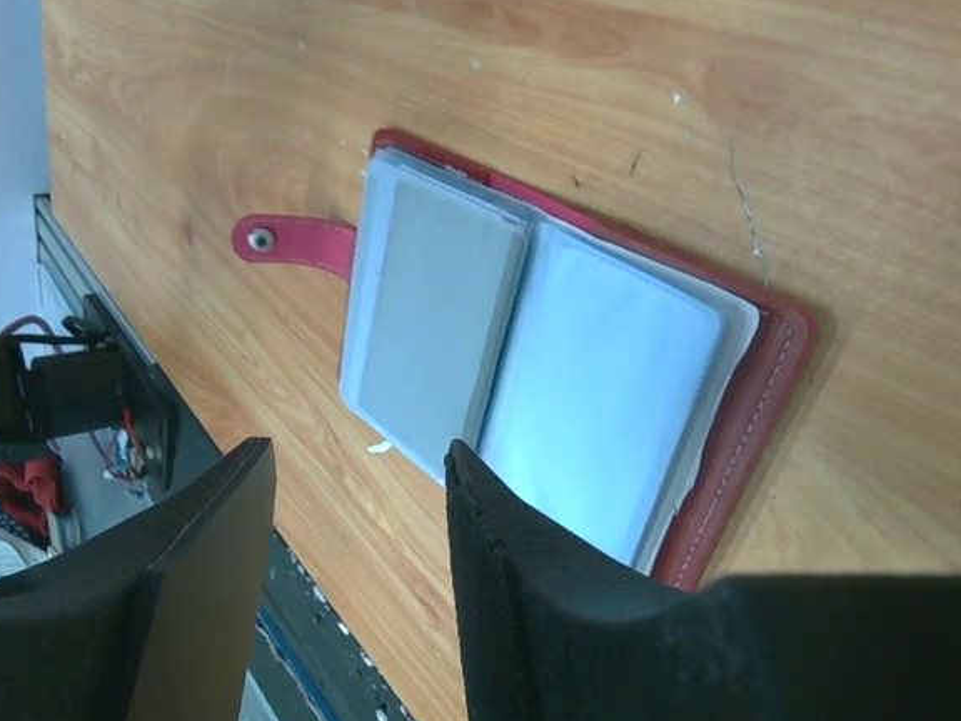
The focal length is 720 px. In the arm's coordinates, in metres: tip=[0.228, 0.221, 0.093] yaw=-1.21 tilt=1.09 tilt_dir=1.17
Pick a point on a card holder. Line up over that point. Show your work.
Card holder: pixel (759, 352)
Spot straight below the gripper: (571, 405)
Gap right in the image: about 0.046 m
Gap up in the image: about 0.021 m
Image right, in the arm's axes = (cos(yaw), sin(yaw)) = (cos(-1.21), sin(-1.21)) = (0.353, -0.936)
Image up, in the arm's axes = (-sin(yaw), cos(yaw)) = (0.936, 0.353)
Move = gap right * image right + gap up * image up = 0.046 * (0.353, -0.936) + 0.021 * (0.936, 0.353) = (0.036, -0.036) m
Target = tip + move = (0.228, 0.221) + (0.036, -0.036) = (0.264, 0.185) m
Distance to move = sqrt(0.036^2 + (-0.036)^2) = 0.051 m
Lined up already (within 0.02 m)? 0.051 >= 0.02, so no
